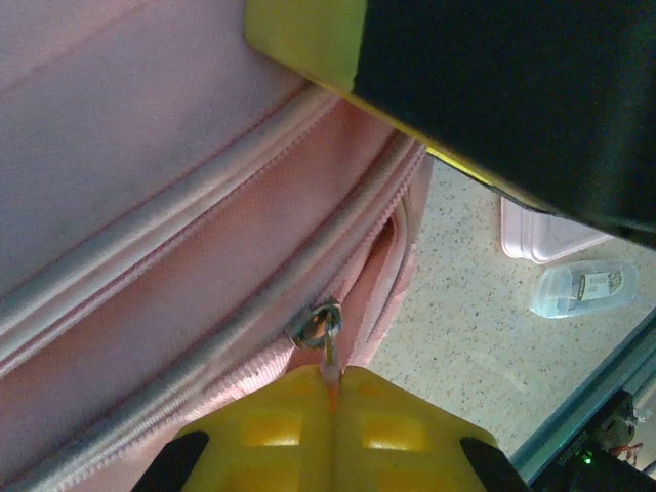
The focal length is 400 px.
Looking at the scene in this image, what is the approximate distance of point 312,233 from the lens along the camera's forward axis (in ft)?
0.311

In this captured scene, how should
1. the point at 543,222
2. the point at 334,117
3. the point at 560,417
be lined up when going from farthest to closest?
the point at 560,417 > the point at 543,222 > the point at 334,117

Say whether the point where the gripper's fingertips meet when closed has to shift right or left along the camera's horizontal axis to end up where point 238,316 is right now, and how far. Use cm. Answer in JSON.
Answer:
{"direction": "left", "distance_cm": 2.1}

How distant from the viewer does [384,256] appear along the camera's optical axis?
0.111m

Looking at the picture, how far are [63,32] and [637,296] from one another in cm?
51.3

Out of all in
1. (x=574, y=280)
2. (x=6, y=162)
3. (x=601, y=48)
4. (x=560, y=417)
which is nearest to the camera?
(x=601, y=48)

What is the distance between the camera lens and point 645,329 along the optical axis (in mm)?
437

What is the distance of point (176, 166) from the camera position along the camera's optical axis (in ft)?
0.247

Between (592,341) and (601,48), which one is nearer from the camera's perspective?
(601,48)

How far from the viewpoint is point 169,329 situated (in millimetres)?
86

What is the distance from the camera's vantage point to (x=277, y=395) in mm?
77

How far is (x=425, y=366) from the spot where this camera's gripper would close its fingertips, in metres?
0.195

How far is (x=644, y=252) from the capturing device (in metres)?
0.399

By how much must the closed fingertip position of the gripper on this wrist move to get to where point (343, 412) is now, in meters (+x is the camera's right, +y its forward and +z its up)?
(0.002, -0.023, 0.005)

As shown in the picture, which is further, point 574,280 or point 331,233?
point 574,280

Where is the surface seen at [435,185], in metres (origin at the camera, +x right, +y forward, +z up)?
(0.066, 0.248, 0.038)

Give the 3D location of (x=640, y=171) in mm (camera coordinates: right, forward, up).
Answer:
(36, 45, 8)

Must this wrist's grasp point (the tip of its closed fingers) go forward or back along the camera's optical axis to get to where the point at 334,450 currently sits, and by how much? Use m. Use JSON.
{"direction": "back", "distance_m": 0.033}

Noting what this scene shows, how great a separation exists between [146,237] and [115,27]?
0.126 ft

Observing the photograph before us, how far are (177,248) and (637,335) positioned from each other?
0.516 m

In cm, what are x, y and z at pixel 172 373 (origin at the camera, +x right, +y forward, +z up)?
(-3.4, 8.6, -2.8)

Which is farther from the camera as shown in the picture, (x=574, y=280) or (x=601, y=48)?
(x=574, y=280)

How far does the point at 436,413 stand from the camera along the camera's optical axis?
70 mm

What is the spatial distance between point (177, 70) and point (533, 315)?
1.080 ft

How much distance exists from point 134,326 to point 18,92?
0.048m

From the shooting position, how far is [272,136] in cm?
8.1
